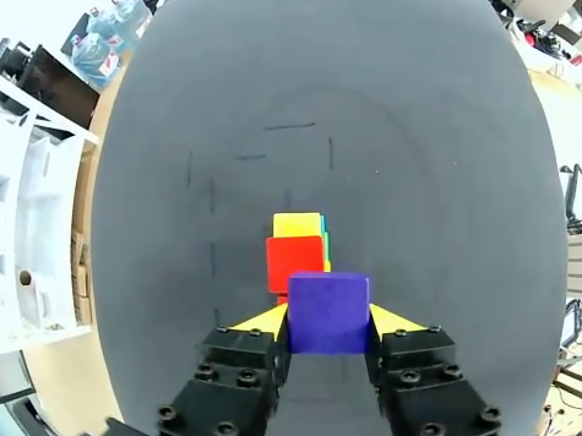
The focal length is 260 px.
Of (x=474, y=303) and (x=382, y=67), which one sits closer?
(x=474, y=303)

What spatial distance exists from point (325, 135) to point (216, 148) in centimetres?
12.4

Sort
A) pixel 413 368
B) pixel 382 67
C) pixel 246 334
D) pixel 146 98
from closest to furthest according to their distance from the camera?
pixel 413 368 → pixel 246 334 → pixel 382 67 → pixel 146 98

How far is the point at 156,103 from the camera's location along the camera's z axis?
307 millimetres

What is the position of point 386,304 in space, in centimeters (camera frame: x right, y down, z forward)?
(9.3, 8.7, 23.4)

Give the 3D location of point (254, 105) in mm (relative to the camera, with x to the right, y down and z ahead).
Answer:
(-46, -130, 282)

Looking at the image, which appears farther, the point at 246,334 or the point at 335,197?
the point at 335,197

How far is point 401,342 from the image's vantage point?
74mm

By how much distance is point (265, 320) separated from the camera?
9.9 centimetres

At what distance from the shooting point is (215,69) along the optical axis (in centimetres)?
30.0

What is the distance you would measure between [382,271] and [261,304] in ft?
0.41

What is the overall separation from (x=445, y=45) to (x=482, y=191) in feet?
0.73

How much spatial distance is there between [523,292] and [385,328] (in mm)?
276

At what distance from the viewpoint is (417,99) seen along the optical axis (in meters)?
0.26

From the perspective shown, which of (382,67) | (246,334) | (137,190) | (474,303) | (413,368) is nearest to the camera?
(413,368)

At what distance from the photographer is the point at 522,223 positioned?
218 millimetres

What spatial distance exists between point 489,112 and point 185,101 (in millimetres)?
402

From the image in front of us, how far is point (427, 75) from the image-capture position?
258 millimetres

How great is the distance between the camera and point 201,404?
5.5cm

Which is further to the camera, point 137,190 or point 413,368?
point 137,190

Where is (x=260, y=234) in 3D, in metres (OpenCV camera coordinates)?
(-0.031, 0.017, 0.261)

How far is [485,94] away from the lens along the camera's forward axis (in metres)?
0.24

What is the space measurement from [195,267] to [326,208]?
0.15m
